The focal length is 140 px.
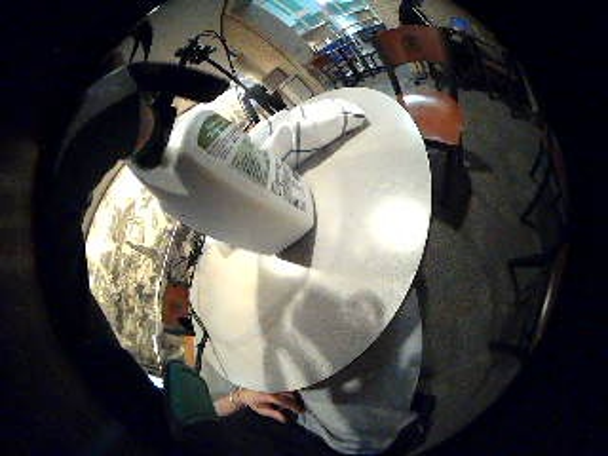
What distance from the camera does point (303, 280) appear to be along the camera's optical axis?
0.12 metres

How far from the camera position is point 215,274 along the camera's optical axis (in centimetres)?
26.0

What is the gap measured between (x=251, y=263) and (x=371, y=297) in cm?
15.8

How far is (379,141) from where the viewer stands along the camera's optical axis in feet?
0.42

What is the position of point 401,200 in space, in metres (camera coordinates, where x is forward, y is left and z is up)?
(0.092, -0.068, 0.014)

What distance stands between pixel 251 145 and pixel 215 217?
6.7 cm

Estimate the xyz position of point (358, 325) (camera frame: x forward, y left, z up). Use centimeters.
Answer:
(7.6, -3.2, -6.9)

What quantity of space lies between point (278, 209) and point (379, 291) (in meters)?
0.09

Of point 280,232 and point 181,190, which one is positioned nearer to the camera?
point 181,190

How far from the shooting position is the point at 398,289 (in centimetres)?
7.2

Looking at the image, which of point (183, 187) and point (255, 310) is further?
point (255, 310)

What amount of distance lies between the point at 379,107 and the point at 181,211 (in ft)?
0.80

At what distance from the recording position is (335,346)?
7.7cm

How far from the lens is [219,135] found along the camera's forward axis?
0.262 feet

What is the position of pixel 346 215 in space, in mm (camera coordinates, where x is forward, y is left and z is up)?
(120, -32, 3)

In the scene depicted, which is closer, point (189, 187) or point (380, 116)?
point (189, 187)

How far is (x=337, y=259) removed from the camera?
0.11 metres

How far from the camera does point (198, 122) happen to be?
0.07m

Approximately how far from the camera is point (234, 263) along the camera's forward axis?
21.9 centimetres

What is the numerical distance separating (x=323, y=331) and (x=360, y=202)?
0.347ft

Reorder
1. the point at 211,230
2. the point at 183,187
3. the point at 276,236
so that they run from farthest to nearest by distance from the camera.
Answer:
the point at 276,236
the point at 211,230
the point at 183,187

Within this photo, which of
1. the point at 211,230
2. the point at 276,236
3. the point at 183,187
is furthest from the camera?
the point at 276,236

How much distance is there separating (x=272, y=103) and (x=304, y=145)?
20.60 inches
